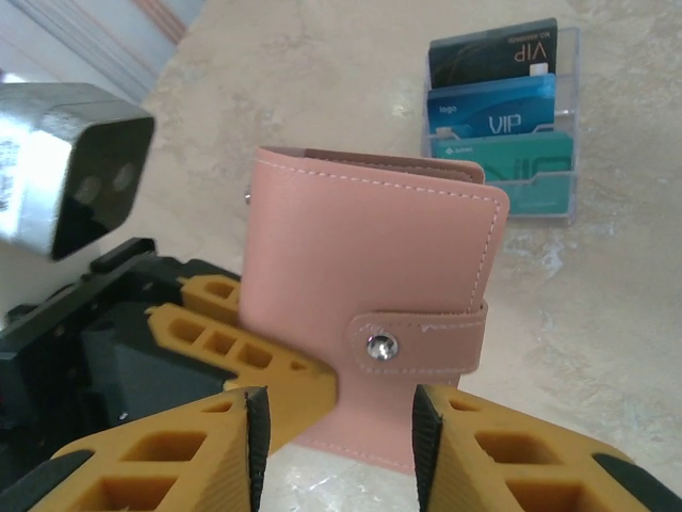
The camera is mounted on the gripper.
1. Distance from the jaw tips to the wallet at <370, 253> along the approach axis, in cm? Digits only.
4.2
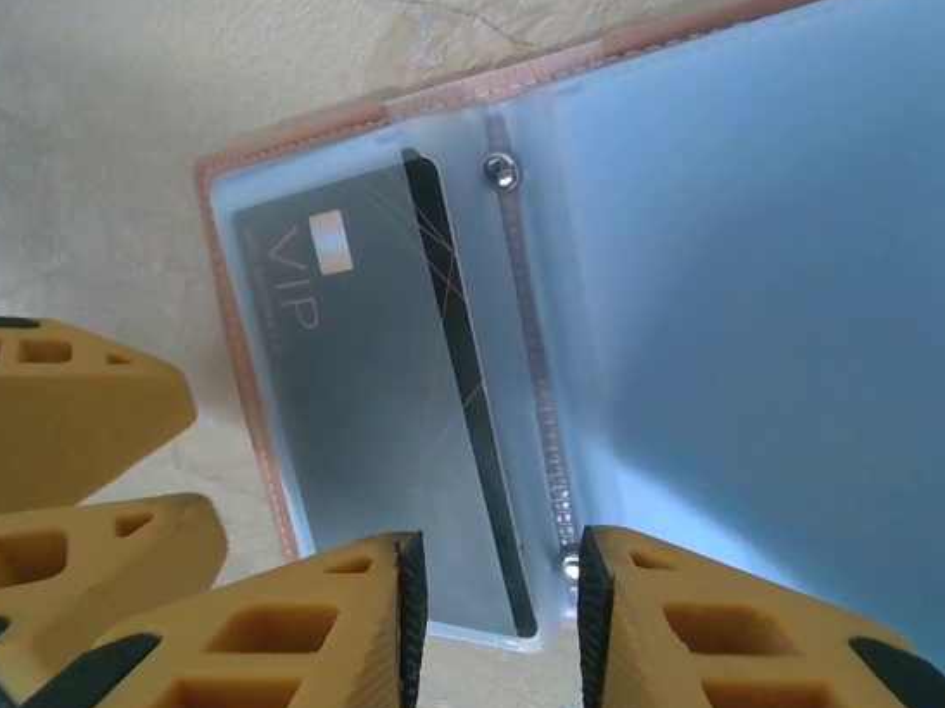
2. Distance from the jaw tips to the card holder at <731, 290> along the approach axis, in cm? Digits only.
2.6
